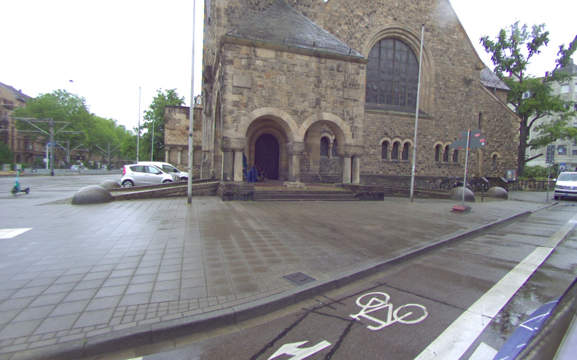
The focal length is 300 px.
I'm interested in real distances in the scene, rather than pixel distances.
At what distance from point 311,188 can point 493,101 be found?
24.5 meters

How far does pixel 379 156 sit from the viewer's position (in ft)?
78.0

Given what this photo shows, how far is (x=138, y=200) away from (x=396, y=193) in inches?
479

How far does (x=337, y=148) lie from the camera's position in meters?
15.7

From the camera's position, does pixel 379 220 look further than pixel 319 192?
No

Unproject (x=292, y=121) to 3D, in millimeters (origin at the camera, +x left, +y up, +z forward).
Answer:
(-201, 2602, 13999)

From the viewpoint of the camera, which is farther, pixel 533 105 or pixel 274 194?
pixel 533 105

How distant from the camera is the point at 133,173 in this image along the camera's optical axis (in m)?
19.1

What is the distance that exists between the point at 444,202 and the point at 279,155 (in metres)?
10.5

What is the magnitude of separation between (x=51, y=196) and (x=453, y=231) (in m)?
16.2

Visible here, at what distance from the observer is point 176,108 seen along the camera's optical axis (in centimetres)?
2711

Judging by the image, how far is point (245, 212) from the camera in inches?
358

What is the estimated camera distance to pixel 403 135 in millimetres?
24396

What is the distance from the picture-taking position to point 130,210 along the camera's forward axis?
355 inches

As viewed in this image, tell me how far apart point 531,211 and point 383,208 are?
704cm

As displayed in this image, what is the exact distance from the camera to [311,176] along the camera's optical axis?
66.0 ft

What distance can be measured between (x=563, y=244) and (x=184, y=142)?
2625 centimetres

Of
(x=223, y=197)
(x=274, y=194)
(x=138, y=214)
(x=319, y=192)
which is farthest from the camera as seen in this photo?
(x=319, y=192)

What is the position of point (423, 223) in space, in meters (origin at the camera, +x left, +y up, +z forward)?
(-3.80, -1.17, 8.56)

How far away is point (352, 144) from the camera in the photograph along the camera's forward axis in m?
15.0

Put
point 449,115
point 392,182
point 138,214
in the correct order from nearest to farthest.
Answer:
point 138,214
point 392,182
point 449,115

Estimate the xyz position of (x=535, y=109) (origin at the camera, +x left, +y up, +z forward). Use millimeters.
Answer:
(-38512, 10545, 47368)
